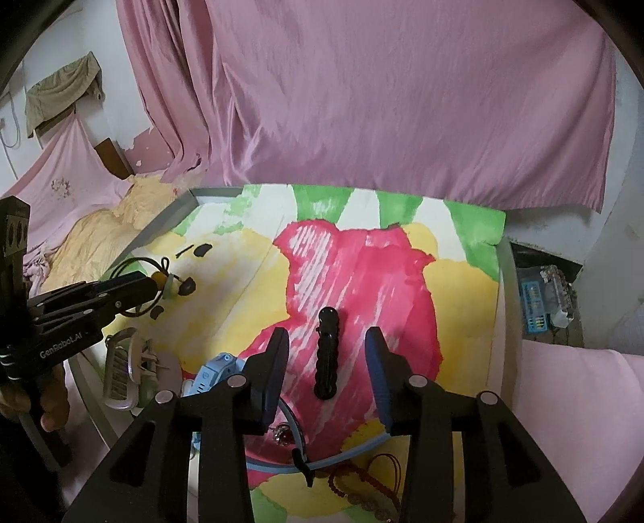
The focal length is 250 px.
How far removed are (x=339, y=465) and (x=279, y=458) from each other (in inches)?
1.27

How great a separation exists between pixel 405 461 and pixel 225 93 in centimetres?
98.7

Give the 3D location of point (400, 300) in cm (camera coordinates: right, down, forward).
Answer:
(4.9, 1.9, 15.3)

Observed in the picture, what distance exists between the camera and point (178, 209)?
0.862 feet

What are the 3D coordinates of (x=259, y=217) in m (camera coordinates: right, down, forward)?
(-0.061, -0.051, 0.226)

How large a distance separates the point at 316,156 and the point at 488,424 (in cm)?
78.8

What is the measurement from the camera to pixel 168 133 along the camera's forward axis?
3.908ft

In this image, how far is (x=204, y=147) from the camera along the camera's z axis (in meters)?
1.14

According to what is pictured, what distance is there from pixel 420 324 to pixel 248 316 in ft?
0.38

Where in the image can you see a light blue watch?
[213,376]

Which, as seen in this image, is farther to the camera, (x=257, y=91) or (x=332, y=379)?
(x=257, y=91)

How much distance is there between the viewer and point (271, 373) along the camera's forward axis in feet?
0.27

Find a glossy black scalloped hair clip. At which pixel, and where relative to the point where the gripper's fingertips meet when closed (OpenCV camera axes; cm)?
(328,354), offset (0.2, 1.2, 0.9)

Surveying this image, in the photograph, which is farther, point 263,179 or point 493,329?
point 263,179

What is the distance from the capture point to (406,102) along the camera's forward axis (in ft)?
1.88

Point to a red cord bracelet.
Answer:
[370,489]

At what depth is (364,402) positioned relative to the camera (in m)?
0.12

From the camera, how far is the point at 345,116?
2.134ft

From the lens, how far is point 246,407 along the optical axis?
0.07m

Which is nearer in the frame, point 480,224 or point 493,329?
point 493,329
